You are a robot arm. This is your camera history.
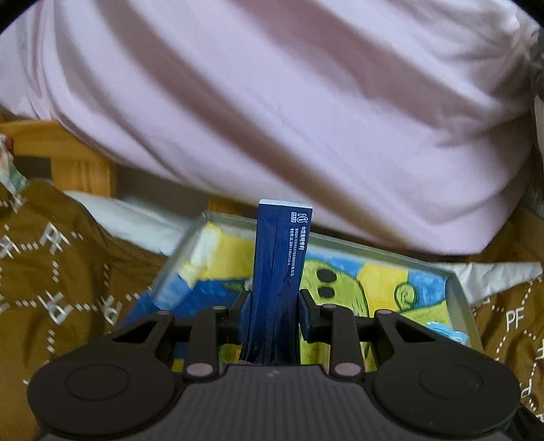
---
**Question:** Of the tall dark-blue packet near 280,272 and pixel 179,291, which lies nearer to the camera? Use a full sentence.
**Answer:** Between the tall dark-blue packet near 280,272 and pixel 179,291, the lens is nearest to the tall dark-blue packet near 280,272.

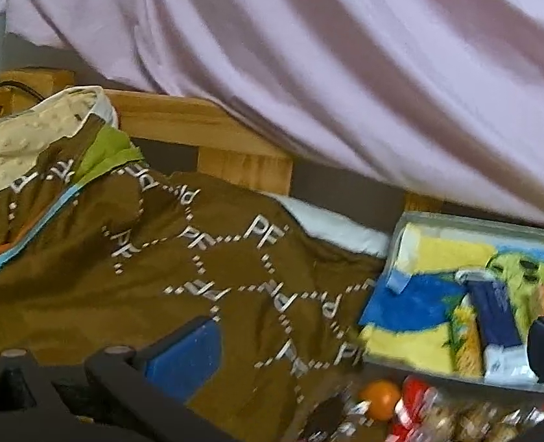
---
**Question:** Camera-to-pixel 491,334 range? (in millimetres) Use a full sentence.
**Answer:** In camera coordinates, pixel 491,334 has a depth of 389 millimeters.

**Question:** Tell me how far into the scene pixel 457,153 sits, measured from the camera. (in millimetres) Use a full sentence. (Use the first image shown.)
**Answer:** Pixel 457,153 is at a depth of 299 millimeters.

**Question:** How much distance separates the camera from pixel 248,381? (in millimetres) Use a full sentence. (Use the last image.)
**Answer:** In camera coordinates, pixel 248,381 has a depth of 354 millimeters.

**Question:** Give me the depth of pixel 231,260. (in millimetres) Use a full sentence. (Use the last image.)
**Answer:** From where the picture was taken, pixel 231,260 is about 450 millimeters away.

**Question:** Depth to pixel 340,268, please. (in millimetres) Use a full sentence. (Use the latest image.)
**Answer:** From where the picture was taken, pixel 340,268 is about 515 millimeters away.

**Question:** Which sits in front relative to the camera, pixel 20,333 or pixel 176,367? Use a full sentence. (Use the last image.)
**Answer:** Out of pixel 20,333 and pixel 176,367, closest to the camera is pixel 176,367.

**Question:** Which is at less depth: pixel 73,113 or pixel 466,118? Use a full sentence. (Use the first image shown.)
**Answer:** Between pixel 466,118 and pixel 73,113, the nearer to the camera turns out to be pixel 73,113.

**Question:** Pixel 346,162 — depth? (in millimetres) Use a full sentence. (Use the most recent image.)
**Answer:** The camera sees pixel 346,162 at a depth of 535 millimeters.

